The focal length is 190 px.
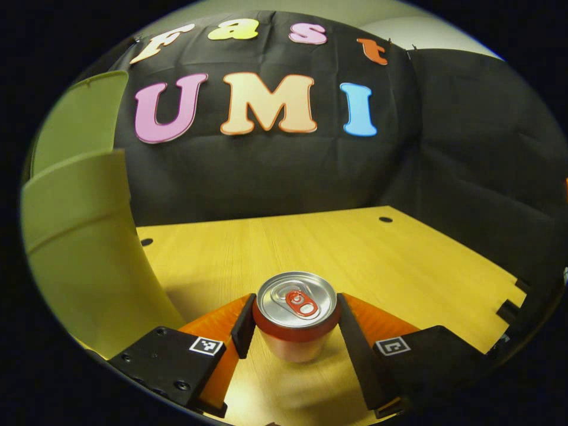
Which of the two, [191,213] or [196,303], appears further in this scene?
[191,213]

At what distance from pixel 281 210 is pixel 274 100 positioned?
1.506 ft

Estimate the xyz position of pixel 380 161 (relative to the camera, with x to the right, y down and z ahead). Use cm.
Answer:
(39.9, -25.0, 68.2)

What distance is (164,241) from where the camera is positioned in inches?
19.25

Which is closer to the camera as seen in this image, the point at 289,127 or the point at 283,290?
the point at 283,290

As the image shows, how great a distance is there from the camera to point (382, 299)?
26.8 centimetres

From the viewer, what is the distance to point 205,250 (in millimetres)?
448

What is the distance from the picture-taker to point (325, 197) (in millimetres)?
710

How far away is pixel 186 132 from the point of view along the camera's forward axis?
0.51m

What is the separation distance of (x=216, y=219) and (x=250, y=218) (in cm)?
12.8

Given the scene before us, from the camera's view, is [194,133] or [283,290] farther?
[194,133]

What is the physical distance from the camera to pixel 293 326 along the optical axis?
0.10m

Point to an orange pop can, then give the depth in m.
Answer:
(296,313), 0.104 m

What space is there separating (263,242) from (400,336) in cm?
44.8

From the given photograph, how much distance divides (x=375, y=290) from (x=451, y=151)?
2.505 ft

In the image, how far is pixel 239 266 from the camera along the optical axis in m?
0.39

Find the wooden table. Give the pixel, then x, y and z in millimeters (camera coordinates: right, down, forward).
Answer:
[335,249], at (128, 103, 445)

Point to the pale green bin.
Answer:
(78, 254)

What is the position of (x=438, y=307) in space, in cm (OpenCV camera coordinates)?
(28.1, 20.2, 21.3)

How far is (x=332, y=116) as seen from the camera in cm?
58.6
